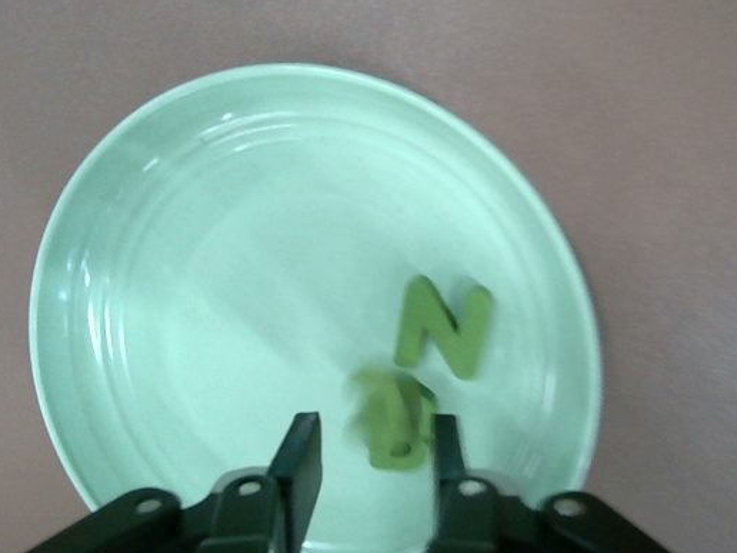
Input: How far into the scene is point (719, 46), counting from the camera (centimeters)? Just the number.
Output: 16.1
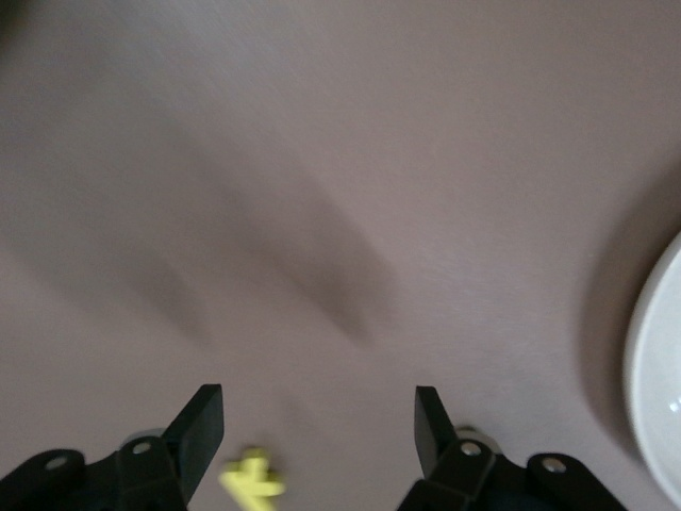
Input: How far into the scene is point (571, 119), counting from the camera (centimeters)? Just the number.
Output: 18.6
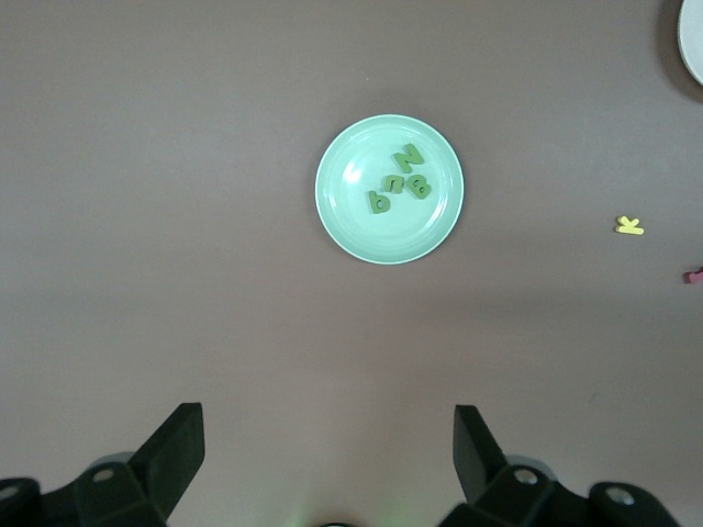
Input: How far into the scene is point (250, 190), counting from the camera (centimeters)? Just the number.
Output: 61.0
